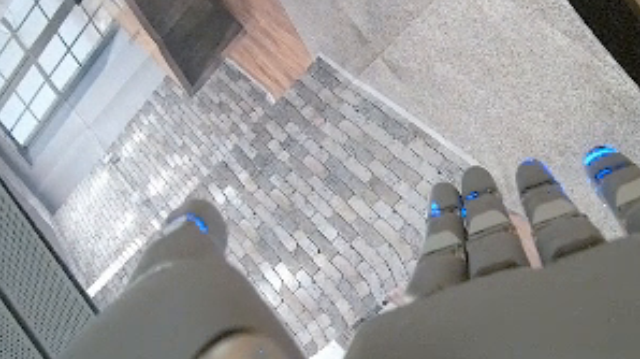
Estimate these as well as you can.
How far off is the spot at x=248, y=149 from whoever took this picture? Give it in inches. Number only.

26

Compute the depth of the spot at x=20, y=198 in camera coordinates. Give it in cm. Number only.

83

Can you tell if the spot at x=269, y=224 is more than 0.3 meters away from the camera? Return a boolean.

True

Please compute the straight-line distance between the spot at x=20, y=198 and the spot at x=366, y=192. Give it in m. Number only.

0.58

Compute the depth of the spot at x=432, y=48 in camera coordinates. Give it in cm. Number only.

54

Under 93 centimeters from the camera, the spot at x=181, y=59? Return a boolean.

True

